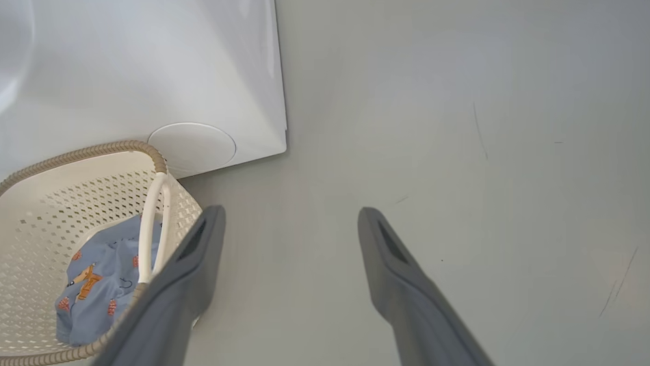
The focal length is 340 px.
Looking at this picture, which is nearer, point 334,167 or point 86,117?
point 86,117

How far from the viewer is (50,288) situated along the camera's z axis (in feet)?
1.387

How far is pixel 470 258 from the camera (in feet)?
1.150

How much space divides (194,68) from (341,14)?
327mm

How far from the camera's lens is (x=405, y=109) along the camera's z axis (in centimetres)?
43.3

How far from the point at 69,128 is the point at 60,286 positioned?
25.8cm

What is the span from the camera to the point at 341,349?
340mm

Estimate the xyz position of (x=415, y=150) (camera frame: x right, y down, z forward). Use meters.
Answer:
(0.105, -0.038, 0.408)

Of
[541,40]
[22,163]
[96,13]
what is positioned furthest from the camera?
[541,40]

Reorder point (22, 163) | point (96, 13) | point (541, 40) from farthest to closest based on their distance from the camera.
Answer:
point (541, 40) → point (22, 163) → point (96, 13)

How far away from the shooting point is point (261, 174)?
438 millimetres

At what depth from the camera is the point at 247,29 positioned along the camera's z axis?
0.339m

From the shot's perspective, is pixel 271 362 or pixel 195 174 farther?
pixel 195 174

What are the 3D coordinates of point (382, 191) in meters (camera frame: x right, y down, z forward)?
(0.065, 0.009, 0.396)

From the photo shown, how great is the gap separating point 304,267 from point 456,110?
258mm

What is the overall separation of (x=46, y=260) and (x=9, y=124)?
22.0 centimetres

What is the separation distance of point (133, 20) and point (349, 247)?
0.984ft

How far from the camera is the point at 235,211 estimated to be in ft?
1.398

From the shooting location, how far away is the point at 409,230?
373mm

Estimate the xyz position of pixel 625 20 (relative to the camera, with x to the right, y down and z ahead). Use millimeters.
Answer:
(357, -194, 416)

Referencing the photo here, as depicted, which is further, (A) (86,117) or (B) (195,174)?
(B) (195,174)

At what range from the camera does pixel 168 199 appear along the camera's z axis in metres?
0.306

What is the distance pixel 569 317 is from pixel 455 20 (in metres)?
0.374
